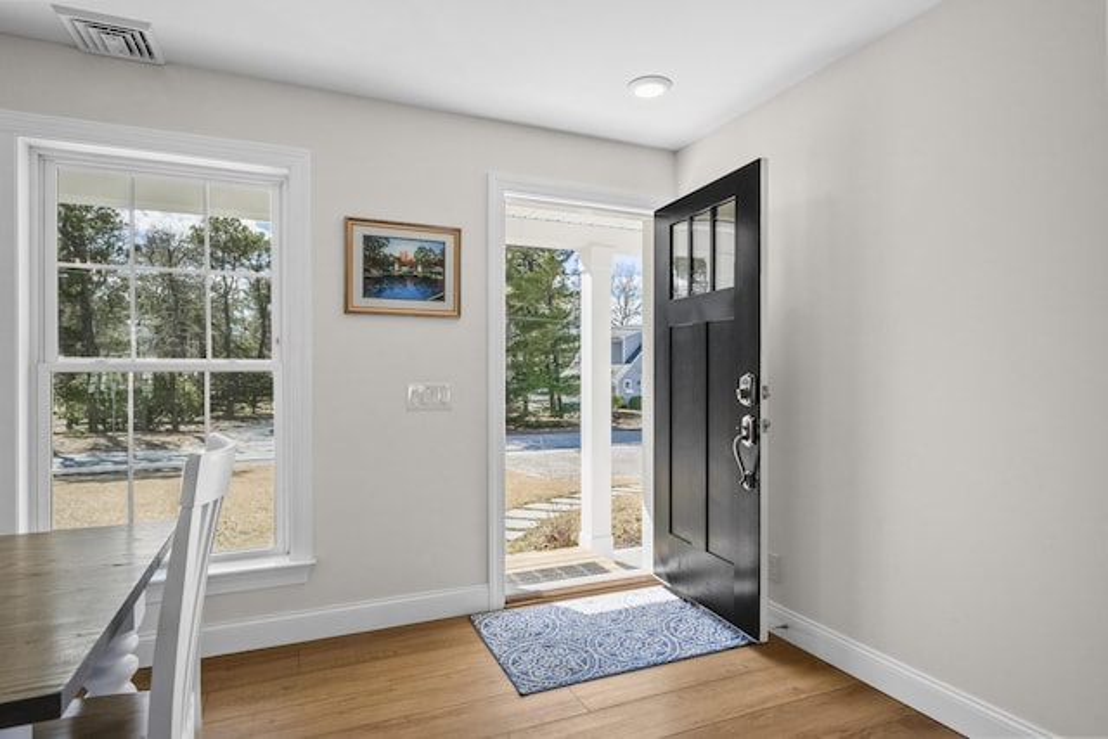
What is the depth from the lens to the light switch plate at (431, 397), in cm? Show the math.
Edges: (406, 396), (452, 396)
True size across the line of sight ≈ 21.8 cm
Size in pixels = 452 − 406 = 46 px
Focal length ≈ 610 px
Distance = focal length × true size ÷ size in pixels = 610 × 21.8 ÷ 46 = 289.1 cm
